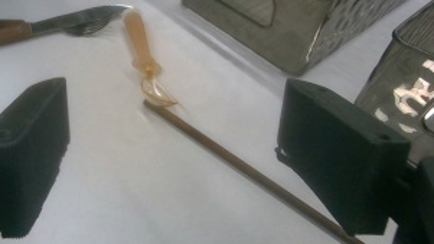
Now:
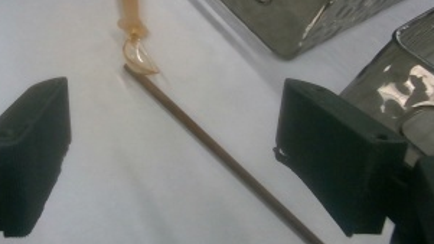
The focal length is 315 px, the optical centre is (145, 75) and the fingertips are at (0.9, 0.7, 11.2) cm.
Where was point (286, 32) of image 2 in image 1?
[291, 50]
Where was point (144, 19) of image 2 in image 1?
[156, 57]
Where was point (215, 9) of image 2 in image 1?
[220, 40]
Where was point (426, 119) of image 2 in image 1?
out of view
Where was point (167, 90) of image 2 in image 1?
[189, 118]
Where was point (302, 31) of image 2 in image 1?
[306, 47]
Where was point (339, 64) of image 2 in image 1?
[349, 73]
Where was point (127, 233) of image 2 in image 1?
out of view
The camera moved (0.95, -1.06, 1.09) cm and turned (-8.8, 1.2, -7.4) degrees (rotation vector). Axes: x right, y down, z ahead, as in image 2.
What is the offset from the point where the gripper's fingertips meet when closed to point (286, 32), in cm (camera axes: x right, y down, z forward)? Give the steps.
Match in image 1: (291, 50)
Lens distortion: small
Corrected for the turn = (291, 50) rotated by (8.8, -1.2, 7.4) degrees = (291, 20)
Disparity in y = 20 - 32 = -12 px
Pixels from centre = 20 - 75 = -55 px
Depth = (focal length × move down - pixels from centre × move ahead) / disparity = (315 × (-1.06) - (-55) × 1.09) / (-12) = (-333.9 - (-59.95)) / (-12) = -273.95 / (-12) = 22.8 cm
Right of the camera = (x - centre x) × depth / focal length = (286 - 145) × 22.8 / 315 = 10.2 cm
Down from the camera = (y - centre y) × depth / focal length = (32 - 75) × 22.8 / 315 = -3.1 cm
Offset = (right, down, depth) - fingertips = (10.2, -3.1, 22.8) - (0.9, 0.7, 11.2) = (9.3, -3.8, 11.6) cm
If I closed now, would that point be between the fingertips? no
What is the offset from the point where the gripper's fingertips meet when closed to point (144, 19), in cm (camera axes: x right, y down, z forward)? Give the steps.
Match in image 1: (156, 57)
Lens distortion: small
Corrected for the turn = (156, 57) rotated by (8.8, -1.2, 7.4) degrees = (155, 9)
Disparity in x = 155 - 144 = 11 px
Pixels from centre = 155 - 145 = 10 px
Depth = (focal length × move right - pixels from centre × move ahead) / disparity = (315 × 0.95 - 10 × 1.09) / 11 = (299.25 - 10.9) / 11 = 288.35 / 11 = 26.2 cm
Right of the camera = (x - centre x) × depth / focal length = (144 - 145) × 26.2 / 315 = -0.1 cm
Down from the camera = (y - centre y) × depth / focal length = (19 - 75) × 26.2 / 315 = -4.7 cm
Offset = (right, down, depth) - fingertips = (-0.1, -4.7, 26.2) - (0.9, 0.7, 11.2) = (-1.0, -5.4, 15.0) cm
If I closed now, would that point be between the fingertips? no
